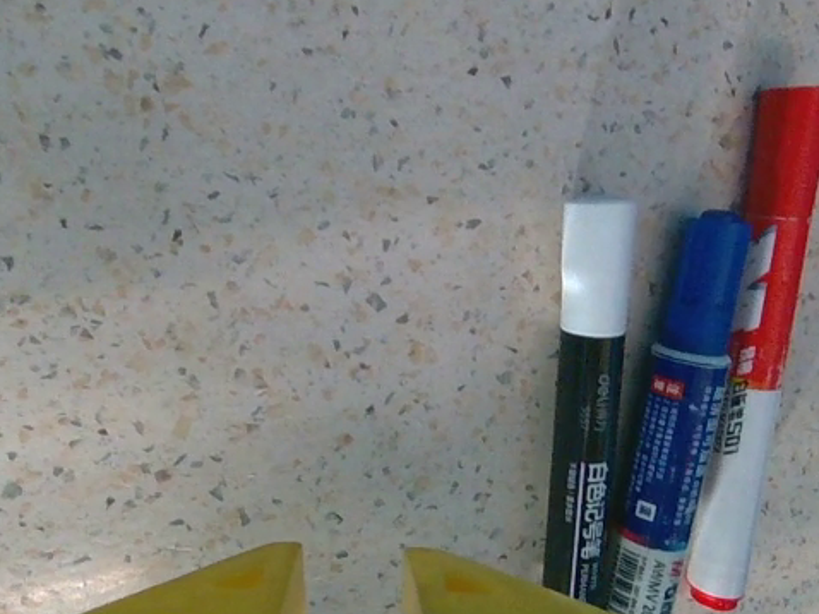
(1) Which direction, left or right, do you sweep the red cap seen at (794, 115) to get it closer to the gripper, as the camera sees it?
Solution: left
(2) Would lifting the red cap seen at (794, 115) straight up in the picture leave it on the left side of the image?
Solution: no
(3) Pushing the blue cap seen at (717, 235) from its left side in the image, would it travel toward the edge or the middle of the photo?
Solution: the edge
